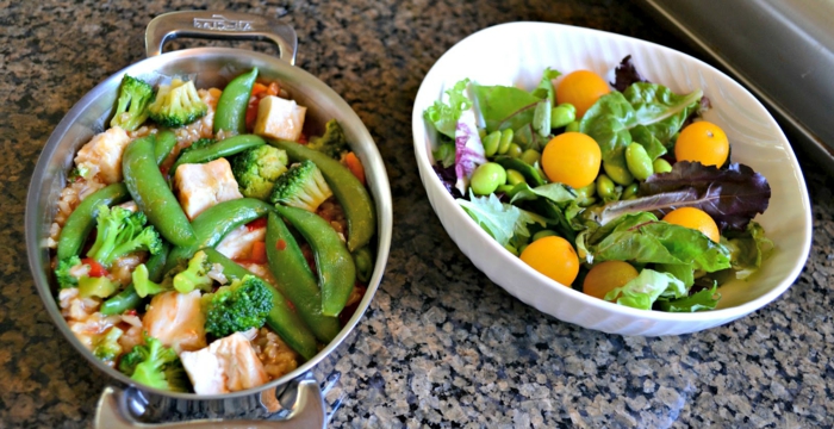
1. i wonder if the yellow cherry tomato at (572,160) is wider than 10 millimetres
Yes.
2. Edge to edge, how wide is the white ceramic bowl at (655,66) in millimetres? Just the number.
144
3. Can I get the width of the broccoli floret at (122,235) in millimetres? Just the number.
26
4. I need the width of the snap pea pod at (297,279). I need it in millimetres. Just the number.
16
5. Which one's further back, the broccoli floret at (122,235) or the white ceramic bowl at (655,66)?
white ceramic bowl
